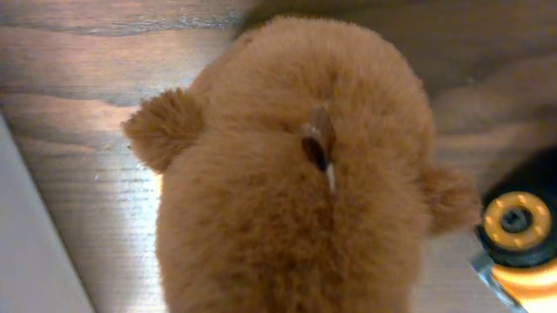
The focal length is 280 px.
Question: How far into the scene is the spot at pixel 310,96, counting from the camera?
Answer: It's 6.9 centimetres away.

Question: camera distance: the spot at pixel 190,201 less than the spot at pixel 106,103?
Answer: yes

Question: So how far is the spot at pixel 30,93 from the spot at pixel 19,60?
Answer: Approximately 1.3 centimetres.

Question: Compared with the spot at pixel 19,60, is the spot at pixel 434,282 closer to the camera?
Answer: no

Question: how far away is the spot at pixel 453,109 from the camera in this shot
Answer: 10.9 centimetres or so.

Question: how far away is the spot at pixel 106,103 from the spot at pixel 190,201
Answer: roughly 7.8 centimetres

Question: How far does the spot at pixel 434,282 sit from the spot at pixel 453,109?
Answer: It's about 9.5 centimetres.

